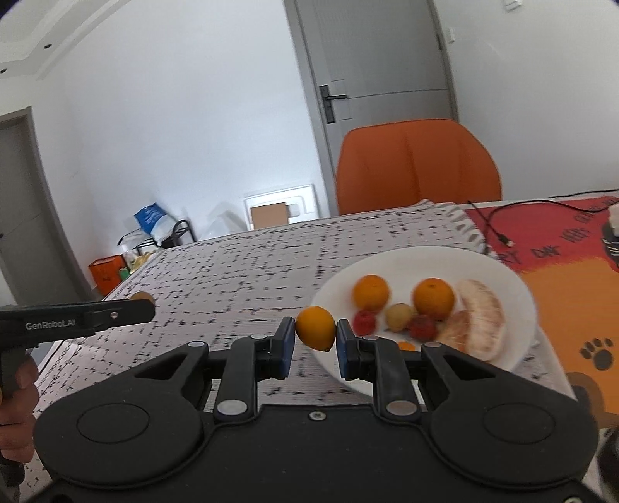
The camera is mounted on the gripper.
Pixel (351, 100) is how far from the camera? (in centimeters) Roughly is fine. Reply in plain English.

The camera is separated from pixel (351, 100) by 151 cm.

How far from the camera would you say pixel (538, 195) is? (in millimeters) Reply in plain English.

In this image, the depth of pixel (538, 195) is roughly 854 mm.

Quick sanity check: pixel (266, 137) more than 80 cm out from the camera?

Yes

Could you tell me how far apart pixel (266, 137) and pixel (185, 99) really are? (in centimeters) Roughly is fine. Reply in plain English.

Measured point to point, pixel (266, 137) and pixel (185, 99) are 65 cm apart.

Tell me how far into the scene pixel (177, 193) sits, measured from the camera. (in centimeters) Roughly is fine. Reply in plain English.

Pixel (177, 193) is at a depth of 189 cm.

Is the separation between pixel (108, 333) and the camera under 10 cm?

No

